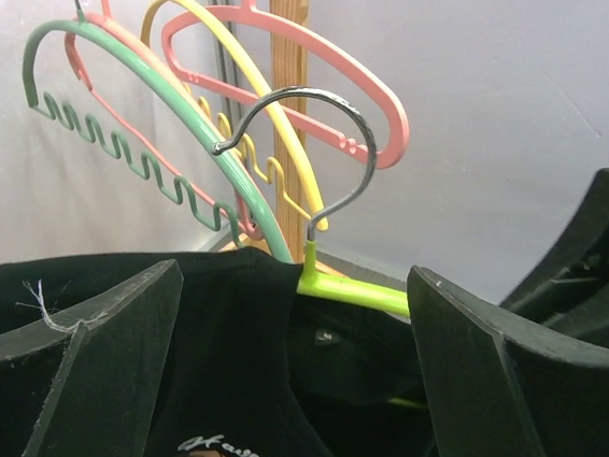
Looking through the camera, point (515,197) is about 0.65 meters away.
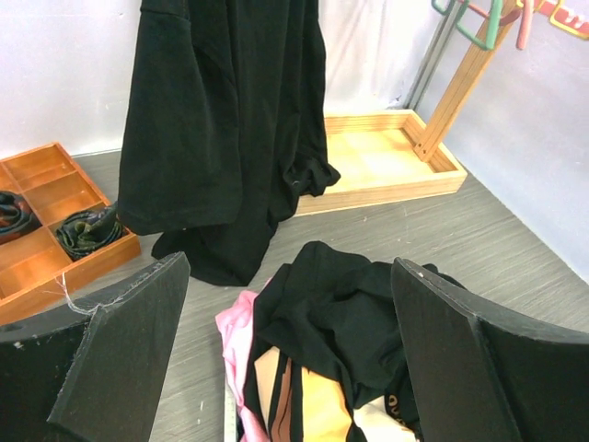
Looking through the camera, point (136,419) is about 0.10 meters away.
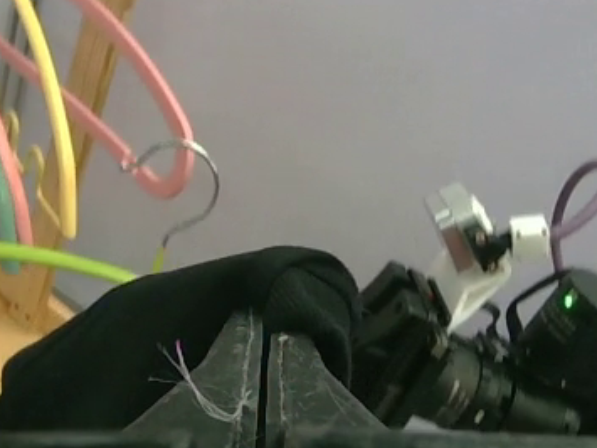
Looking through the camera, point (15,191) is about 0.39 meters away.
